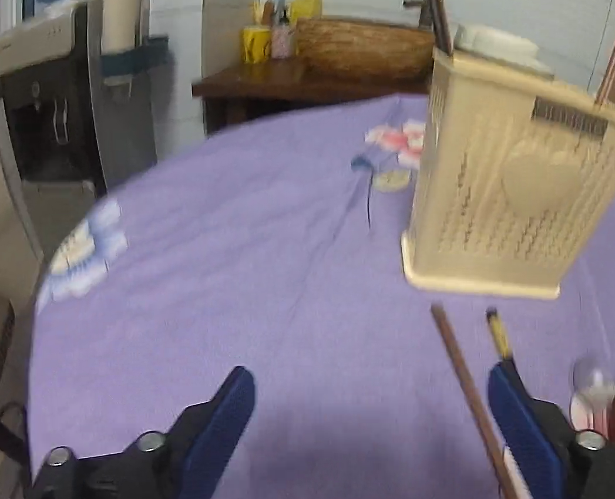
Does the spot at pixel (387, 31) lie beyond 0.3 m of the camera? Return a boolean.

True

